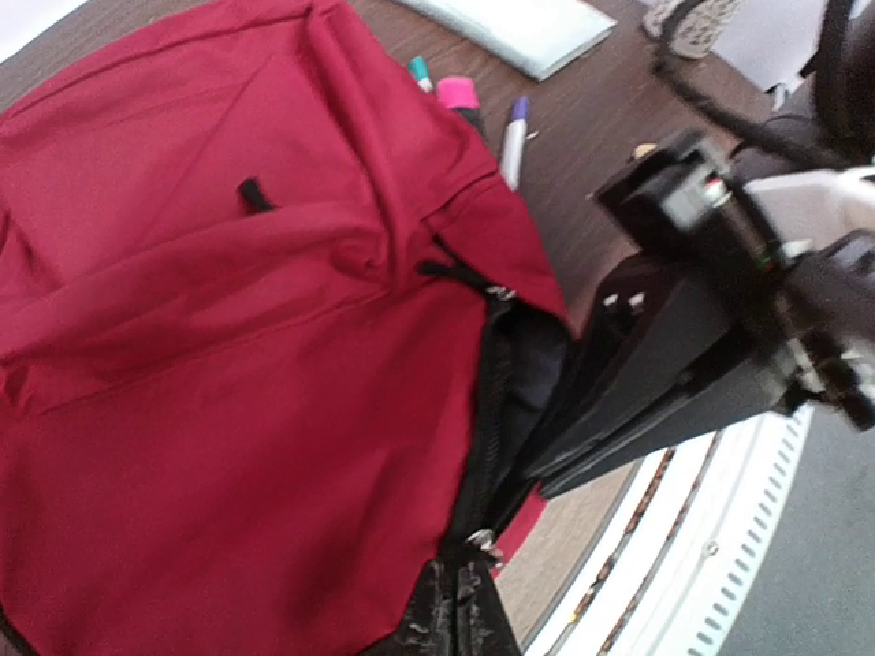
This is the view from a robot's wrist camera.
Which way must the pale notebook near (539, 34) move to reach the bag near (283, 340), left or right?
left
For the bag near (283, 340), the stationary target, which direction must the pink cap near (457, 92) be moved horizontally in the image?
left
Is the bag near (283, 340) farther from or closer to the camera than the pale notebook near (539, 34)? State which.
closer
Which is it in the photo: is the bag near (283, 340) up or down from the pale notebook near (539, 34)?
down
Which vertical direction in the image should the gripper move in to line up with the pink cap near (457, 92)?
up
